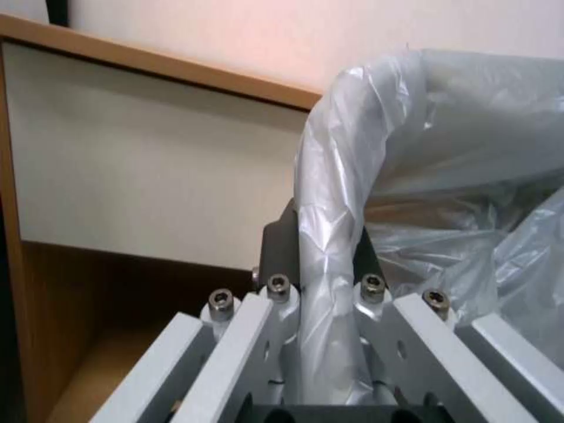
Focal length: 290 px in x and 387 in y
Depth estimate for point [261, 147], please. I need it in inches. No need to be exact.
It's 12 inches away.
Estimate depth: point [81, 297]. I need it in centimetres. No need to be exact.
43 centimetres or so.
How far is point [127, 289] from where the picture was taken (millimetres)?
It's about 594 millimetres away.
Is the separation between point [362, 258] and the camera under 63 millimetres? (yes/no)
no
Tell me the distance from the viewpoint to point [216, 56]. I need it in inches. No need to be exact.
Approximately 22 inches.
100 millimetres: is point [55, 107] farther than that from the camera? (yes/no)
yes
